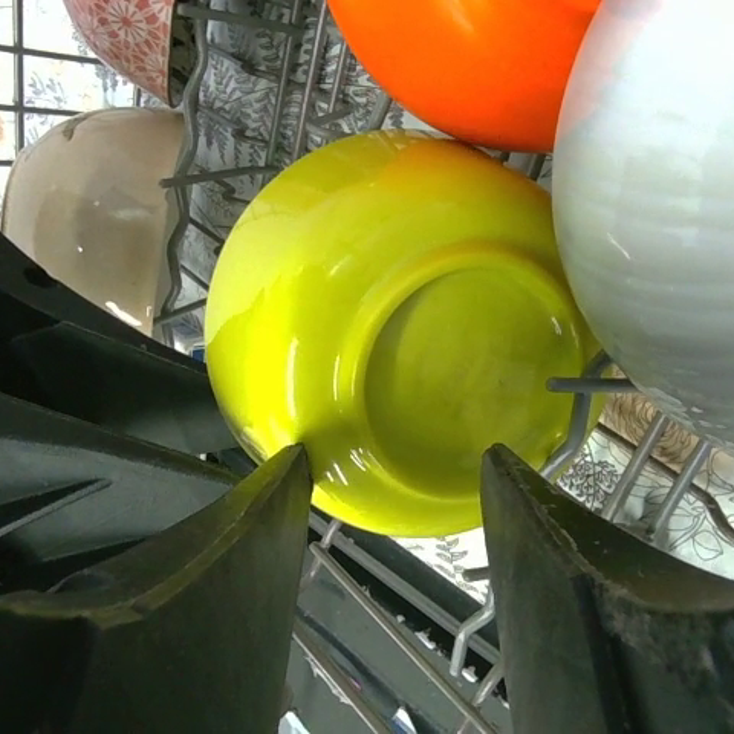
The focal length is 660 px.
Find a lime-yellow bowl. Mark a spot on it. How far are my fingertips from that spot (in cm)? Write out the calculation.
Where the fingertips would meet: pixel (394, 456), depth: about 14.9 cm
Lime-yellow bowl: pixel (398, 328), depth: about 14.2 cm
Ahead = object depth - fingertip depth = 14.2 - 14.9 = -0.7 cm
Right of the fingertips: about 0.1 cm
Down from the fingertips: about -2.8 cm
Distance = sqrt(ahead^2 + right^2 + down^2) = sqrt((-0.7)^2 + 0.1^2 + (-2.8)^2) = 2.9 cm
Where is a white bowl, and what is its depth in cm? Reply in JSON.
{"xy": [87, 217], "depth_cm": 25.1}
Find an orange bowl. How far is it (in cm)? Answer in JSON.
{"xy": [470, 60], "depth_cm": 13.4}
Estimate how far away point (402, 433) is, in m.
0.148
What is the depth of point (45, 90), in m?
0.461
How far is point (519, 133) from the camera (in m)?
0.151
